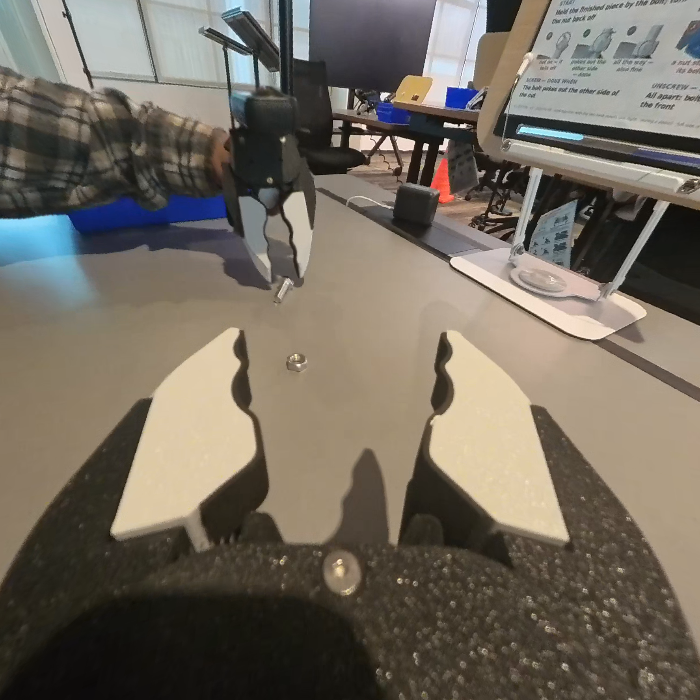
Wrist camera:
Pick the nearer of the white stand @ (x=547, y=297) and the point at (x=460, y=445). The point at (x=460, y=445).
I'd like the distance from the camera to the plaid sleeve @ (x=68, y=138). 29.6 centimetres.
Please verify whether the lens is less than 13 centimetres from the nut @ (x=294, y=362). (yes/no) No.
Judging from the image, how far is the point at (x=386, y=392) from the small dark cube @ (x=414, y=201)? 46.2 centimetres.
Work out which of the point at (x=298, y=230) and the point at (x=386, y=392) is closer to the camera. The point at (x=386, y=392).
